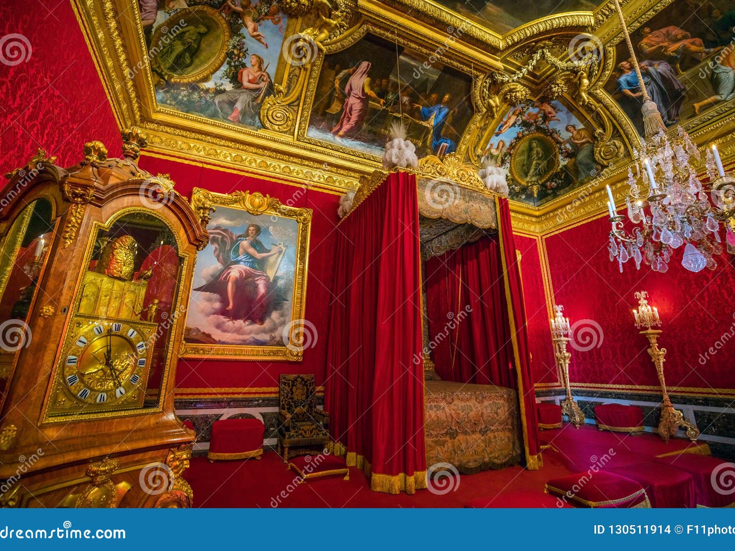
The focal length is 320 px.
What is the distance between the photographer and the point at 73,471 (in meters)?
1.64

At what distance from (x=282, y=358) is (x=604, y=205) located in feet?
24.3

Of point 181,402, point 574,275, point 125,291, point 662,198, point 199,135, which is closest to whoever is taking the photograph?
point 125,291

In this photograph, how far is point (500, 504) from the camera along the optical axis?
75.1 inches

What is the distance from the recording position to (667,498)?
2328 mm

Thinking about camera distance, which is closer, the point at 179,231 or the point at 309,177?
the point at 179,231

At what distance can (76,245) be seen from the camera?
6.06 feet

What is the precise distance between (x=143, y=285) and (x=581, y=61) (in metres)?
7.53

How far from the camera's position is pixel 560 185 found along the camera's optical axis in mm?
7739

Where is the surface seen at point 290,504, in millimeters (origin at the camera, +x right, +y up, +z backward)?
(-714, -2135, -3002)

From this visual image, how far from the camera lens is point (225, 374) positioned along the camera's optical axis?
4.97m

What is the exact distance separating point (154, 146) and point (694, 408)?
10.1 meters

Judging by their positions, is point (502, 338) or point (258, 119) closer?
point (502, 338)

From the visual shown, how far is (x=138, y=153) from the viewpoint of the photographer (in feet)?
7.38

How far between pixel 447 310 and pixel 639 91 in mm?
5287

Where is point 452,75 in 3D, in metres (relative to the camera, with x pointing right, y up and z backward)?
(1.57, 3.69, -5.90)

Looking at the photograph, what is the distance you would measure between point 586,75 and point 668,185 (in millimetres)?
3644

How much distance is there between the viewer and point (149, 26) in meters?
4.33

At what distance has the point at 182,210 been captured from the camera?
2.38 m

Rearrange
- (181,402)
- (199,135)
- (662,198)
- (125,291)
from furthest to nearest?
1. (199,135)
2. (181,402)
3. (662,198)
4. (125,291)

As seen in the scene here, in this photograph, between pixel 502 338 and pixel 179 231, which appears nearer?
pixel 179 231

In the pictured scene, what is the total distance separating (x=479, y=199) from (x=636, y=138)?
418 centimetres

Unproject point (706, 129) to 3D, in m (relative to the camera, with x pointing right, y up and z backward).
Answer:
(5.98, 2.57, -5.57)
